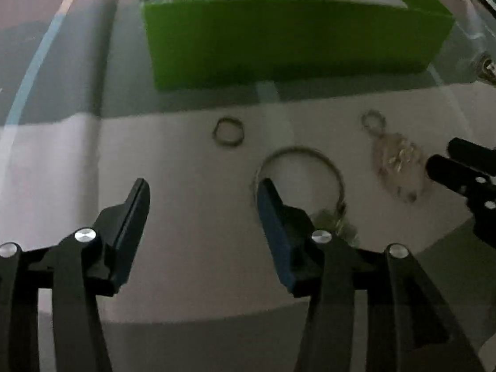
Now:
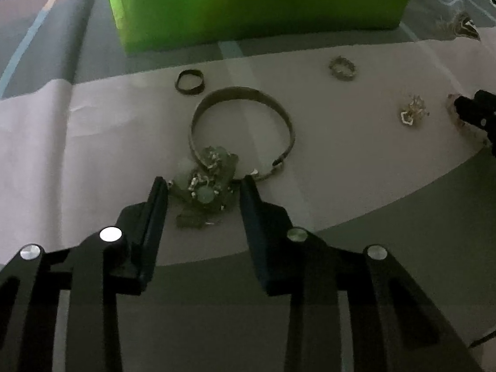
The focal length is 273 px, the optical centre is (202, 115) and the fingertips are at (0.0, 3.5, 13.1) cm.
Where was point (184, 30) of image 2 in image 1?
[220, 71]
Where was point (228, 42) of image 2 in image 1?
[265, 83]
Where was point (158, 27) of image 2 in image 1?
[194, 67]
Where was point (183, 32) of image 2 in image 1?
[219, 72]
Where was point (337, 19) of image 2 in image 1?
[370, 63]
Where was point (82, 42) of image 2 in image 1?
[106, 66]
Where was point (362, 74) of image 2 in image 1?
[391, 128]
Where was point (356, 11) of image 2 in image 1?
[392, 58]
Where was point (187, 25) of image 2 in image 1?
[223, 66]
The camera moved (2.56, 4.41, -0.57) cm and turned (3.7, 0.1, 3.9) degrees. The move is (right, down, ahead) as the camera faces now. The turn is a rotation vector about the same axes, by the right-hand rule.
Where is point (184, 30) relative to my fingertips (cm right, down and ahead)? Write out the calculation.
In image 1: (220, 71)
Lens distortion: small
Without the rotation = (220, 71) rotated by (-3.7, -0.1, -3.9) degrees = (217, 88)
Shift in y = 88 - 30 = 58 px
Pixels from centre = 88 - 115 = -27 px
Depth = (focal length · move down - pixels from centre · move ahead) / shift = (273 · 4.41 - (-27) · (-0.57)) / 58 = (1203.93 - 15.39) / 58 = 1188.54 / 58 = 20.5 cm
Right of the camera ≈ -1.4 cm
Down from the camera ≈ -6.6 cm
Offset = (right, down, depth) - fingertips = (-1.4, -6.6, 20.5) - (0.0, 3.5, 13.1) = (-1.4, -10.1, 7.4) cm
Between the fingers? no
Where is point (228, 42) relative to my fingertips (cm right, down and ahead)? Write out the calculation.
In image 1: (265, 83)
Lens distortion: small
Without the rotation = (265, 83) rotated by (-3.7, -0.1, -3.9) degrees = (262, 97)
Shift in y = 97 - 42 = 55 px
Pixels from centre = 97 - 115 = -18 px
Depth = (focal length · move down - pixels from centre · move ahead) / shift = (273 · 4.41 - (-18) · (-0.57)) / 55 = (1203.93 - 10.26) / 55 = 1193.67 / 55 = 21.7 cm
Right of the camera = (x - centre x) · depth / focal length = (228 - 202) · 21.7 / 273 = 2.1 cm
Down from the camera = (y - centre y) · depth / focal length = (42 - 115) · 21.7 / 273 = -5.8 cm
Offset = (right, down, depth) - fingertips = (2.1, -5.8, 21.7) - (0.0, 3.5, 13.1) = (2.1, -9.3, 8.6) cm
Between the fingers? no
